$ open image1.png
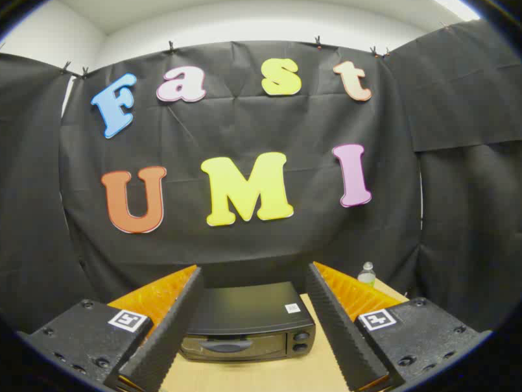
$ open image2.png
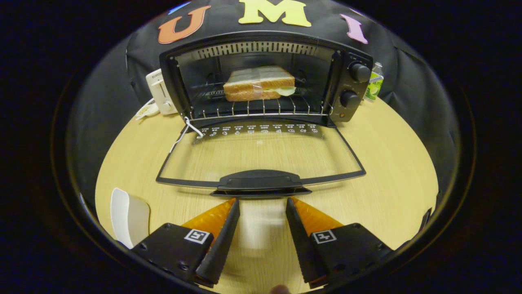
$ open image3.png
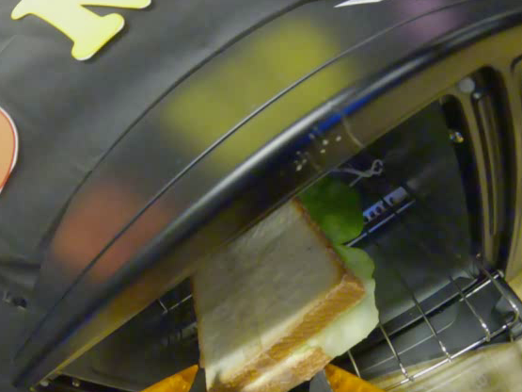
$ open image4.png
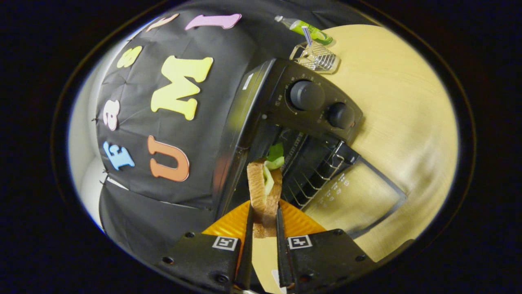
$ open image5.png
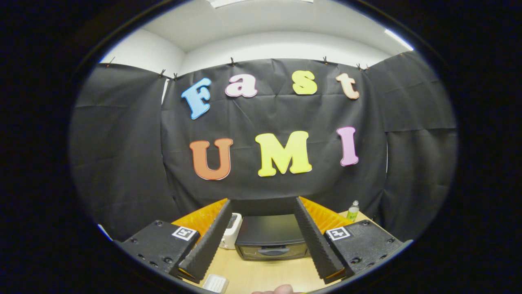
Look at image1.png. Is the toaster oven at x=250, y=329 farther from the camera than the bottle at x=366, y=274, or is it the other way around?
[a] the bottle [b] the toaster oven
a

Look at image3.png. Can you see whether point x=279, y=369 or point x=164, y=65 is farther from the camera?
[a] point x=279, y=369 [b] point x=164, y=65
b

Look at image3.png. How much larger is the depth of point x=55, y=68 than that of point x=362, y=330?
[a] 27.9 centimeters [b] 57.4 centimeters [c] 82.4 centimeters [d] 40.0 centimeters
a

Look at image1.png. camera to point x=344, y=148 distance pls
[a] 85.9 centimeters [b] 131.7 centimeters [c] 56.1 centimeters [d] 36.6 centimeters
a

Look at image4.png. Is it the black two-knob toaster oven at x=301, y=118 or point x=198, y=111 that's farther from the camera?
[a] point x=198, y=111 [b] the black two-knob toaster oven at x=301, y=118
a

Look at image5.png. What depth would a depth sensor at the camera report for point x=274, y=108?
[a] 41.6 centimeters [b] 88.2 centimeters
b

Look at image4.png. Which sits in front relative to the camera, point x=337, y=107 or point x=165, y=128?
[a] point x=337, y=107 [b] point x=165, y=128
a

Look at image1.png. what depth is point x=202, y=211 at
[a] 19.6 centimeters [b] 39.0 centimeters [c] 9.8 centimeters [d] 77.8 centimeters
d

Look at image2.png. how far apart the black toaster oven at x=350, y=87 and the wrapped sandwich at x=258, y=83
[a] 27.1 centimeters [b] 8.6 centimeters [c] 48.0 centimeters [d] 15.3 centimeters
d

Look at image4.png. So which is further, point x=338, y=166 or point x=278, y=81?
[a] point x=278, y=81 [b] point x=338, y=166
b

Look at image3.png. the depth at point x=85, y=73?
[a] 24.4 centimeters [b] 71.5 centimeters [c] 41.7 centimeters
c

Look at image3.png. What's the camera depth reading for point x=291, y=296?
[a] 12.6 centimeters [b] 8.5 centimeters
a

